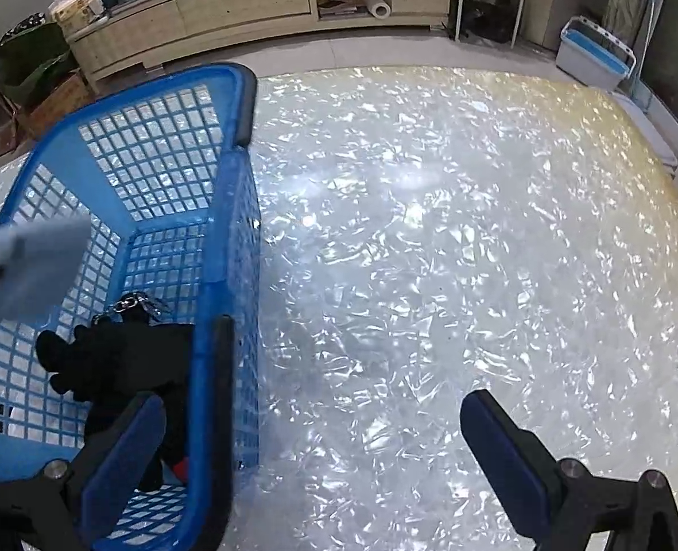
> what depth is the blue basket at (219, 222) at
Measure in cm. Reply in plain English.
From the viewpoint of this photo, the blue basket at (219, 222) is 12 cm away.
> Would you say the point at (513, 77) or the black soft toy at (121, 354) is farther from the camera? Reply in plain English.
Given the point at (513, 77) and the black soft toy at (121, 354), the farther one from the lens is the point at (513, 77).
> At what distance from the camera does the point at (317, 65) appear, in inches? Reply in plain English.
From the lens, the point at (317, 65) is about 46 in away.
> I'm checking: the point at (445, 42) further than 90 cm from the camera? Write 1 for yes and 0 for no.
1
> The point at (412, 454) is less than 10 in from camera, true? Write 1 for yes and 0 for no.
1
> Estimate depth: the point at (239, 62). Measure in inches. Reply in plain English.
In camera coordinates, the point at (239, 62) has a depth of 49 in.
